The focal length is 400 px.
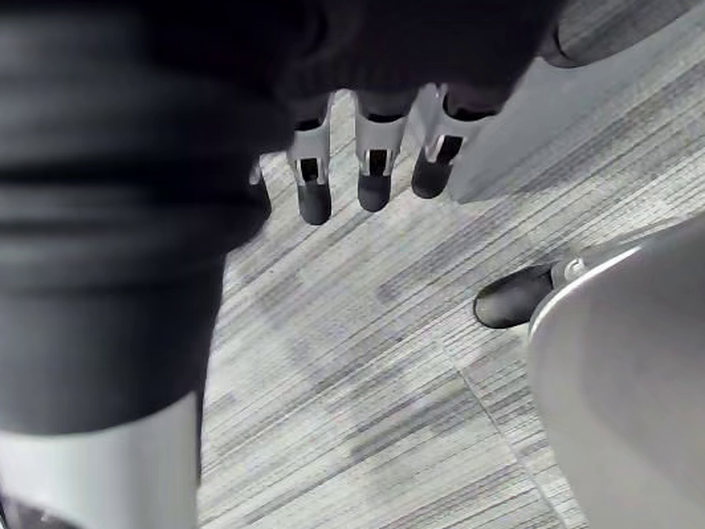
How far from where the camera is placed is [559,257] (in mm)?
595

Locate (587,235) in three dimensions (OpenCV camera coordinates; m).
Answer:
(0.325, -0.039, 0.588)

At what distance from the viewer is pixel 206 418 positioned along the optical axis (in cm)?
75.3

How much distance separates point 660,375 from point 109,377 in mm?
158

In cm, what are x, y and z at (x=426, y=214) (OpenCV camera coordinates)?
(11.5, -7.9, 65.1)

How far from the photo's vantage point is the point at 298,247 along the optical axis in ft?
2.332

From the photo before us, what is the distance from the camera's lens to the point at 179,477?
60 mm

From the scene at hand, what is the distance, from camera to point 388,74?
0.231 ft

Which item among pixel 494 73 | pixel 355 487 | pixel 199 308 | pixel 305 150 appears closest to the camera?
pixel 199 308

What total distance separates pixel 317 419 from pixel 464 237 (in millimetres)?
392

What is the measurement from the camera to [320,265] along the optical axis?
2.289 ft

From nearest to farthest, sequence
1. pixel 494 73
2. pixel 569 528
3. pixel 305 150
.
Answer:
pixel 494 73 < pixel 305 150 < pixel 569 528

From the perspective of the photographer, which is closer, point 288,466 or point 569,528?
point 569,528

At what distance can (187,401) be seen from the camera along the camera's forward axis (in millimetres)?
60

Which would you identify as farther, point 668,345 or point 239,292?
point 239,292

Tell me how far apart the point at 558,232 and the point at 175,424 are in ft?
2.068

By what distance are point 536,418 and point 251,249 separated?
1.769 feet

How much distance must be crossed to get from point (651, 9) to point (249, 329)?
765mm

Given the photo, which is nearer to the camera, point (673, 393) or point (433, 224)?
point (673, 393)

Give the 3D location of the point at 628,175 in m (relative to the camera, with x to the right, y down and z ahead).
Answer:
(0.371, -0.118, 0.578)

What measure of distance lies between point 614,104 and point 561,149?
8.4 centimetres

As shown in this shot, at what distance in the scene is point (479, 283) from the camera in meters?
0.624

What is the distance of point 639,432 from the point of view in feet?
0.476
